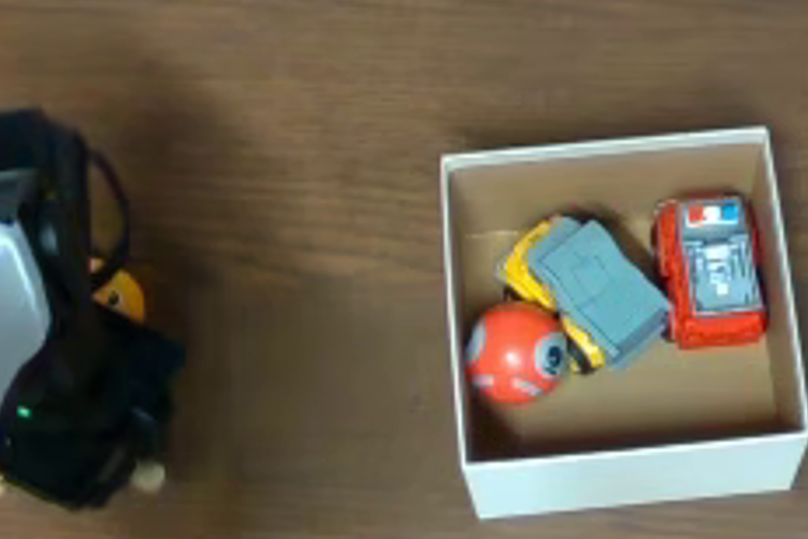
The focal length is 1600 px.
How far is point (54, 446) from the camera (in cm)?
79.5
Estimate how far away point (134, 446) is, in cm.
81.2
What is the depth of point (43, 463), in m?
0.80
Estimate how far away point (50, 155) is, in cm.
74.7
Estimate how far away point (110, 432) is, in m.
0.80
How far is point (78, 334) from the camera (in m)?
0.72
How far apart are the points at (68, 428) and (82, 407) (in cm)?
1.9
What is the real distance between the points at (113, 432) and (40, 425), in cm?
3.9
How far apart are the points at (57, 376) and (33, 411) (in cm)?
4.4
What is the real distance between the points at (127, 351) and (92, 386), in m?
0.06
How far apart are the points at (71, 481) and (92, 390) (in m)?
0.06
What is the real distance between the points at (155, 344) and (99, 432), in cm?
5.9
